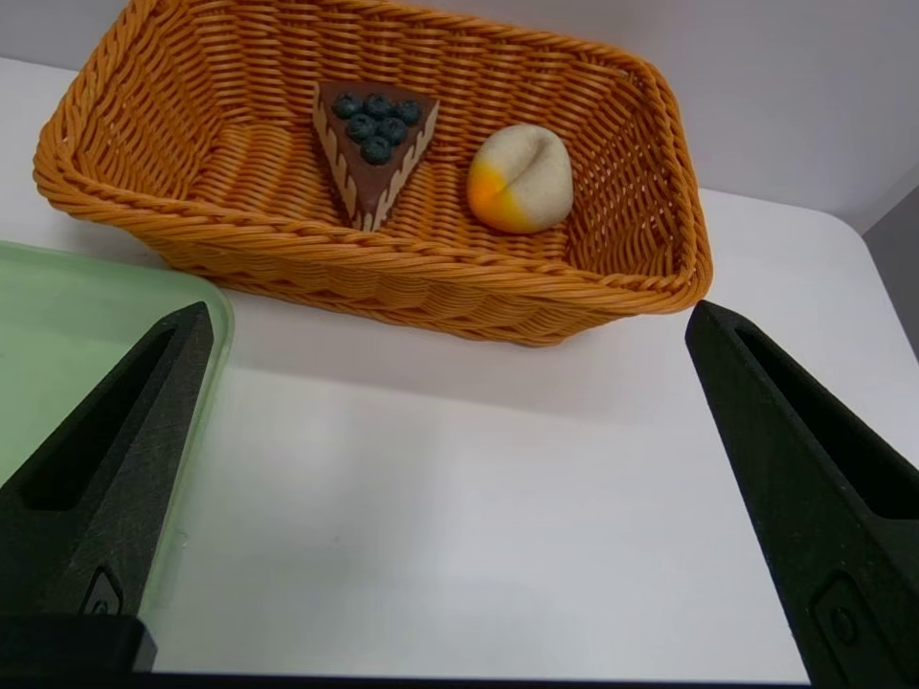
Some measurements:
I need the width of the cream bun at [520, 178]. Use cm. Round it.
around 6 centimeters

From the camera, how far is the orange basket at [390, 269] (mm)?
around 254 millimeters

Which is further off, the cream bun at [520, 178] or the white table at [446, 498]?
the cream bun

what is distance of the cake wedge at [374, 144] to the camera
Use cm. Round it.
around 33 centimeters

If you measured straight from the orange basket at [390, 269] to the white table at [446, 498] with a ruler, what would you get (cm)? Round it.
around 11 centimeters

